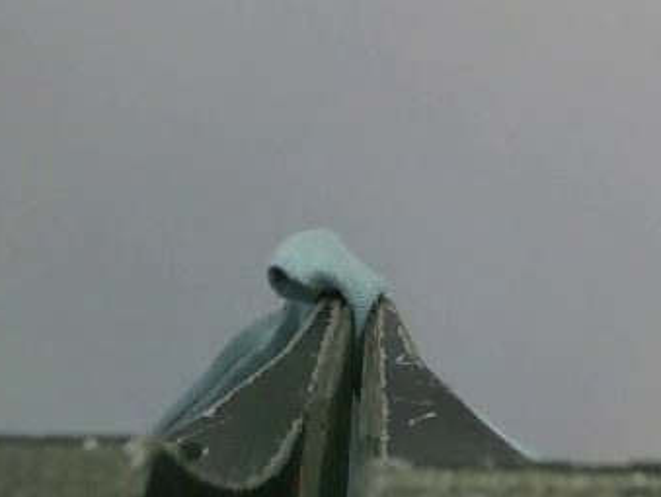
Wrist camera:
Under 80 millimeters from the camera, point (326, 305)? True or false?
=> false
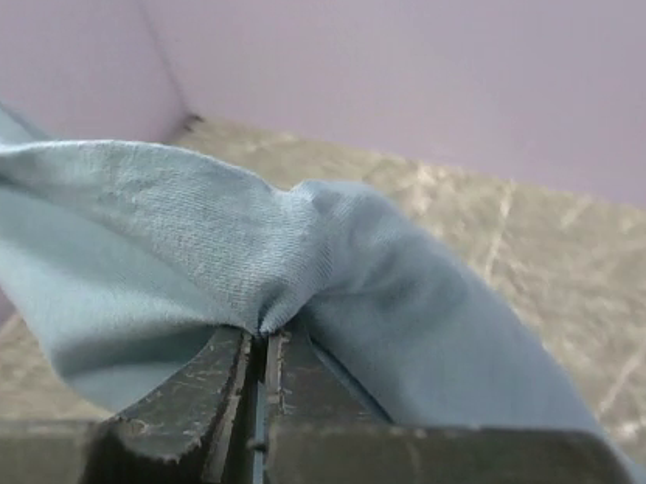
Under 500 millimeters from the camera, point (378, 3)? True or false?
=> false
